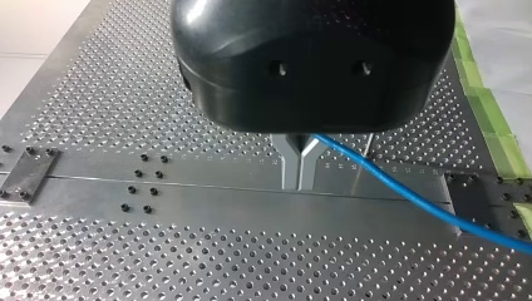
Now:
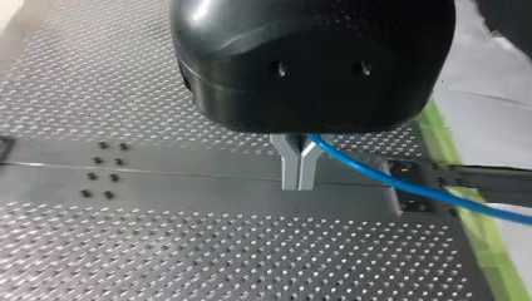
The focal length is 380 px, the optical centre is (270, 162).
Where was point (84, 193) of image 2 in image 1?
[125, 208]
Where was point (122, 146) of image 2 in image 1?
[163, 158]
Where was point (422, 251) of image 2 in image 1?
[485, 278]
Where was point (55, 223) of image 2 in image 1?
[94, 239]
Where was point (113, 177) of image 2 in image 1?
[154, 191]
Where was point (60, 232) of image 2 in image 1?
[99, 248]
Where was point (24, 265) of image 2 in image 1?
[62, 281]
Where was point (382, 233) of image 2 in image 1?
[438, 257]
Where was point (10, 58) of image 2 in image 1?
[60, 72]
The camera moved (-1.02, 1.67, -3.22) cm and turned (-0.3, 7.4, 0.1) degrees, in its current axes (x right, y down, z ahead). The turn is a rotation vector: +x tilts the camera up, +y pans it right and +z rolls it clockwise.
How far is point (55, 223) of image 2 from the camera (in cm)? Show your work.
In image 1: (94, 239)
Lens distortion: small
With the camera's turn undone = (94, 239) rotated by (0.3, -7.4, -0.1) degrees = (31, 243)
Parallax in x = 31 - 55 = -24 px
Pixels from centre = 31 - 270 = -239 px
Depth = (focal length * move right - pixels from centre * move ahead) / parallax = (380 * (-1.02) - (-239) * (-3.22)) / (-24) = (-387.6 - 769.58) / (-24) = -1157.18 / (-24) = 48.2 cm
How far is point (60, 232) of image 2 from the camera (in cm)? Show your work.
In image 1: (99, 248)
Lens distortion: small
With the camera's turn undone = (99, 248) rotated by (0.3, -7.4, -0.1) degrees = (36, 252)
Parallax in x = 36 - 60 = -24 px
Pixels from centre = 36 - 270 = -234 px
Depth = (focal length * move right - pixels from centre * move ahead) / parallax = (380 * (-1.02) - (-234) * (-3.22)) / (-24) = (-387.6 - 753.48) / (-24) = -1141.08 / (-24) = 47.5 cm
